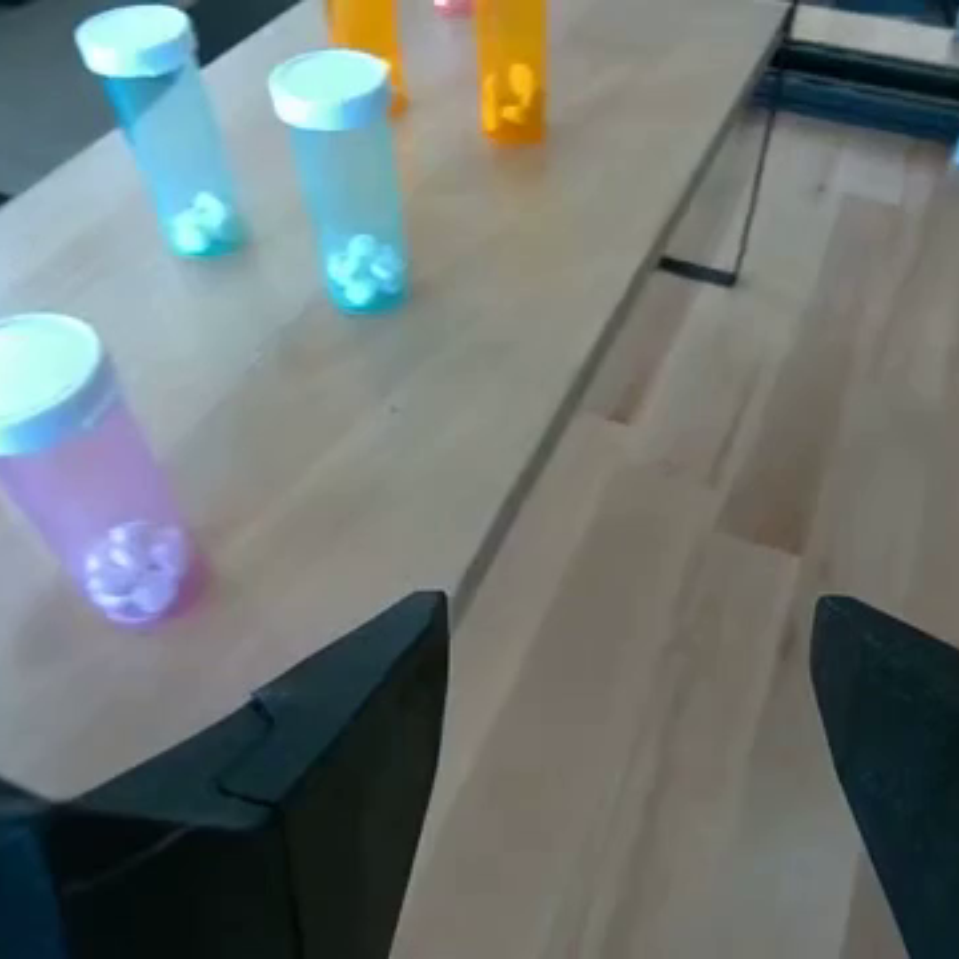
from the camera's view, the orange bottle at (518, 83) is, relative to the white cap at (19, 384), on the right.
versus the orange bottle, the white cap at (19, 384) in camera depth: closer
The orange bottle is the target; the vertical direction the white cap at (19, 384) needs to travel in the image is up.
